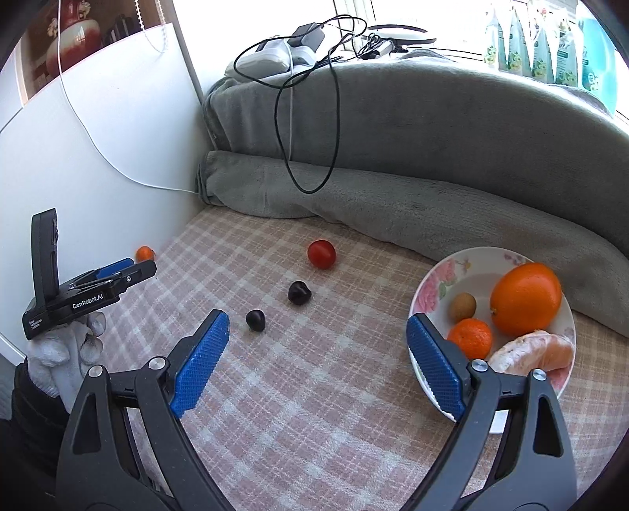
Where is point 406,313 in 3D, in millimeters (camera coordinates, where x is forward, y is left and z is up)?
(218, -88, -63)

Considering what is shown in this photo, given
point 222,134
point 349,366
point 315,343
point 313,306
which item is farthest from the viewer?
point 222,134

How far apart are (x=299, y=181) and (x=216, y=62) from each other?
335 mm

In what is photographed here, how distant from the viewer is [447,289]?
0.659ft

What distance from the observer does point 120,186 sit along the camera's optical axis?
303 mm

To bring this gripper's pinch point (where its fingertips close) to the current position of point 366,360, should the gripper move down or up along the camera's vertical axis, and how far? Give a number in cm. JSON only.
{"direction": "down", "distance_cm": 6.3}

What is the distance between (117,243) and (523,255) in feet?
1.93

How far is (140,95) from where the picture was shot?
0.27 meters

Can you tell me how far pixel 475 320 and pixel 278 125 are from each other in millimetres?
329

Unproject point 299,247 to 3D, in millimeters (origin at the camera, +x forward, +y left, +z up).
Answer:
(310, 22, 0)

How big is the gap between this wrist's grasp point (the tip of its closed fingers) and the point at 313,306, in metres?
0.12

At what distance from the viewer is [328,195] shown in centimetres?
28.2

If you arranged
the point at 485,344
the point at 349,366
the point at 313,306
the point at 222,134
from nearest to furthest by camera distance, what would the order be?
the point at 485,344 → the point at 349,366 → the point at 313,306 → the point at 222,134

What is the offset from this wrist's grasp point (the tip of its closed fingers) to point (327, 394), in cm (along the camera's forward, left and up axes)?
(5.1, -0.9, -8.9)

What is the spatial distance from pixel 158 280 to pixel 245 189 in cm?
20.8

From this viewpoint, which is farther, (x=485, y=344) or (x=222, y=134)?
(x=222, y=134)

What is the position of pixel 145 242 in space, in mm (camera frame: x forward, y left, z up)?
(374, 322, 10)

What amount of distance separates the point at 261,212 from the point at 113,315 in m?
0.32

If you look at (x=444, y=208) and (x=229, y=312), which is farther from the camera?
(x=229, y=312)

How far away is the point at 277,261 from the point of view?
30.2cm

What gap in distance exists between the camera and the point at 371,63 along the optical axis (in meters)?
0.19

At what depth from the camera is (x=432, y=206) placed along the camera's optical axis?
224 millimetres

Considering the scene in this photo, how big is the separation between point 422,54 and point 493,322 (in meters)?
0.29

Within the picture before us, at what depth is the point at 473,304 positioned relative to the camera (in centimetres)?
17.7

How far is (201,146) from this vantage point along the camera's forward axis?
0.41 m

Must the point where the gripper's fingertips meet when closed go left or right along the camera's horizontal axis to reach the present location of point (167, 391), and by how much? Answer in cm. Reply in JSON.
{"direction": "left", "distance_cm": 5.0}

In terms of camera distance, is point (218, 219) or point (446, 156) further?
point (218, 219)
